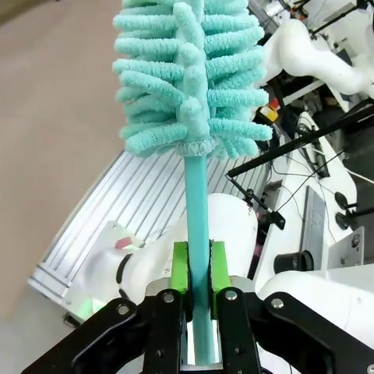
Prompt: If I drew a straight line from the smooth teal plastic handle located at (198,235) to the teal duster located at (188,78), how long would it be? (Unit: millimeters)
Response: approx 67 mm

Prompt: Ranking point (21,65) and point (329,118) by distance from the camera, which comes out farther?
Response: Point (329,118), I'd say.

Prompt: depth from camera for the smooth teal plastic handle located at (198,235)
(Unit: millimeters)
Response: Close to 126 mm.

Prompt: Depth reading at the teal duster located at (188,78)? (Unit: millimeters)
Response: The depth is 100 mm.

